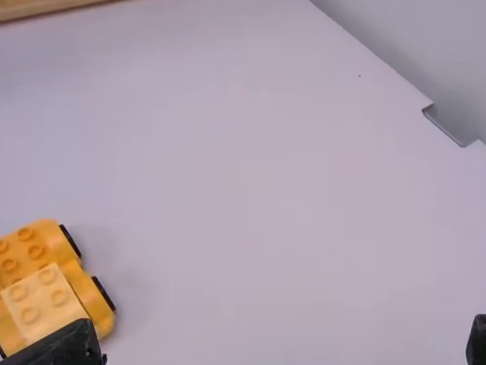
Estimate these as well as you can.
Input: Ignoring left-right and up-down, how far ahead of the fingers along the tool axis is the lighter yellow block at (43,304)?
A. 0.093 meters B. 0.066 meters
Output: A
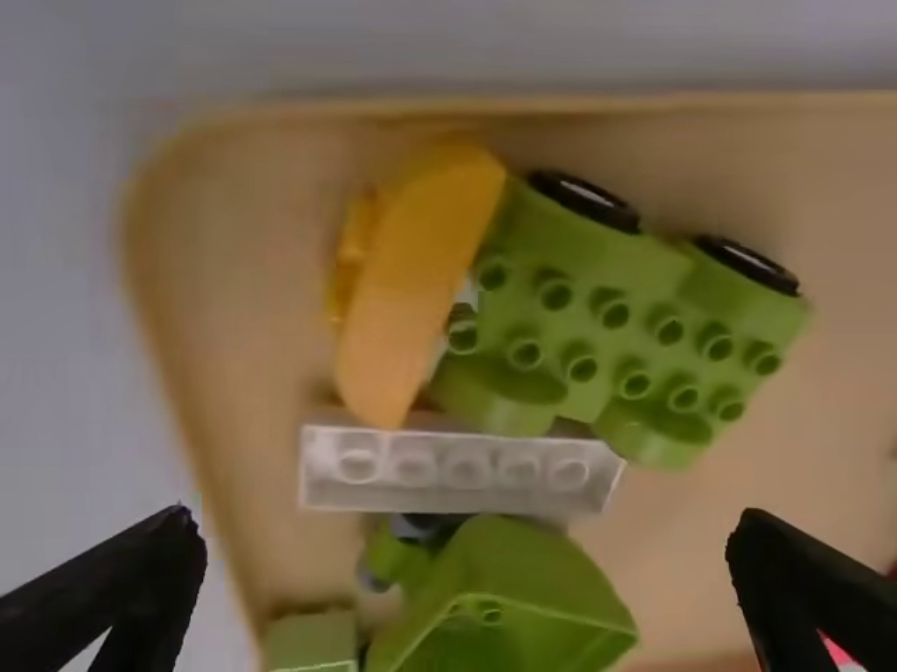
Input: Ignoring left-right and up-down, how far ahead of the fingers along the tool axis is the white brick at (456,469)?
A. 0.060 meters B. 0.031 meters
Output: A
